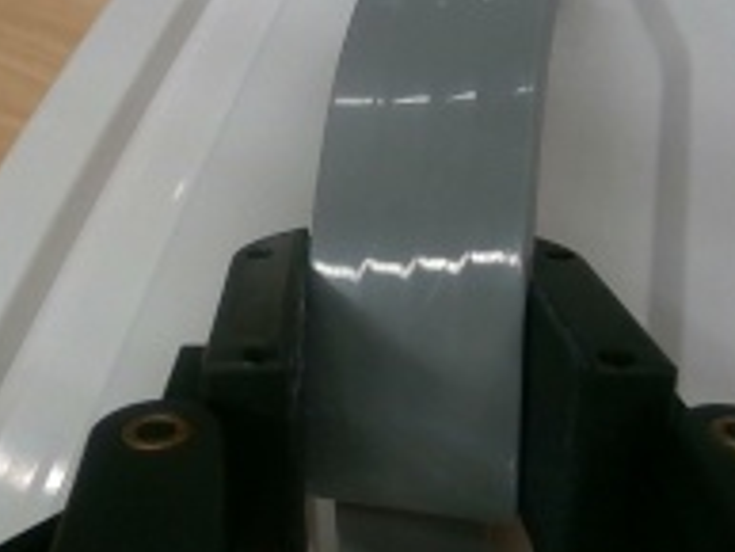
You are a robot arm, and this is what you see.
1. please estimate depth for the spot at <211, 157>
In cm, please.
Maybe 17.5 centimeters.
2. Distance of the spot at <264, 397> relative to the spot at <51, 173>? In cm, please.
My estimate is 12.6 centimeters.
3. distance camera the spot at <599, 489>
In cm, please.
The spot at <599, 489> sits about 7.1 centimeters away.
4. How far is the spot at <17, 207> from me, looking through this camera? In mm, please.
Roughly 171 millimeters.
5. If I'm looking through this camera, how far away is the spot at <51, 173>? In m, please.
The spot at <51, 173> sits about 0.174 meters away.
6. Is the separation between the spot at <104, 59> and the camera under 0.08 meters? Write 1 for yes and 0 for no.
0
